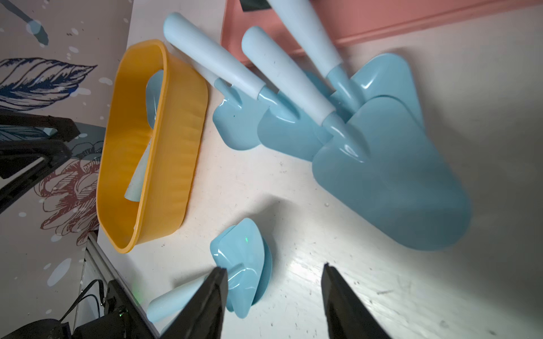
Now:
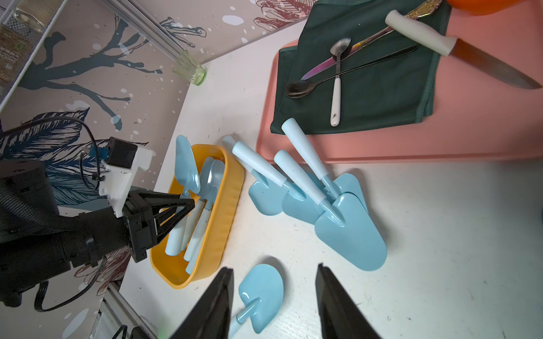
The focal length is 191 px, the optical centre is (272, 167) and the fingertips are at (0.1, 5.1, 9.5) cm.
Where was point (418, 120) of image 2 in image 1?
out of view
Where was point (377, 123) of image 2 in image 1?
out of view
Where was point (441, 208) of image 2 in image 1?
out of view
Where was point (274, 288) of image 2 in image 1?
[257, 254]
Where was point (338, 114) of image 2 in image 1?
out of view
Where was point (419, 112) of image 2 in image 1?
out of view
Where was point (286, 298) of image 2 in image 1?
[277, 266]
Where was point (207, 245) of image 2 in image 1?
[152, 197]
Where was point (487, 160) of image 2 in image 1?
out of view
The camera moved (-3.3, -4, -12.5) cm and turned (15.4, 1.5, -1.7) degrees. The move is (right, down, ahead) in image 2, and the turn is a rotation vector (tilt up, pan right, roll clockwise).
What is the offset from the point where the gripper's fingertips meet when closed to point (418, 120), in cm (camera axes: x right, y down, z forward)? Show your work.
Same point in image 1: out of view, so can't triangulate
Depth by eye ≈ 24.1 cm
Right of the camera ≈ 18.6 cm
Down from the camera ≈ -5.6 cm
From the fingertips = (right, down, depth) - fingertips = (18.6, -5.6, 24.1) - (0.1, 5.1, 9.5) = (18.5, -10.7, 14.6) cm
Is that point where the fingertips would close? no
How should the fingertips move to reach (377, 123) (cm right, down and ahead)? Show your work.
Same point in image 1: out of view, so can't triangulate
Depth by eye ≈ 27.3 cm
Right of the camera ≈ 15.1 cm
Down from the camera ≈ -5.9 cm
From the fingertips = (right, down, depth) - fingertips = (15.1, -5.9, 27.3) - (0.1, 5.1, 9.5) = (15.0, -11.0, 17.8) cm
Is that point where the fingertips would close? no
